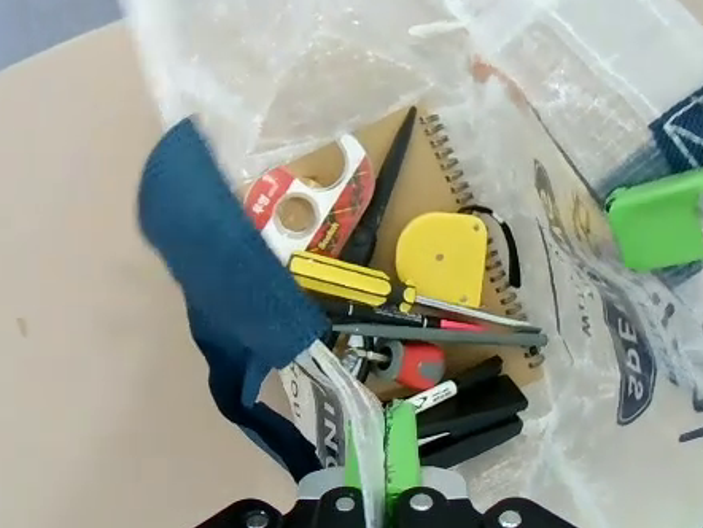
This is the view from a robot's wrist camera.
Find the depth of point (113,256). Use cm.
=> Approx. 38.1 cm
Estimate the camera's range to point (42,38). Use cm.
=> Approx. 123.9 cm
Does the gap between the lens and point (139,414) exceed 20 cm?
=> Yes
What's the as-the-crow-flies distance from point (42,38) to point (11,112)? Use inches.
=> Approx. 43.6 in
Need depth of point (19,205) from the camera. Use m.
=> Approx. 0.371 m
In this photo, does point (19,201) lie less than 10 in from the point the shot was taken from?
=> No
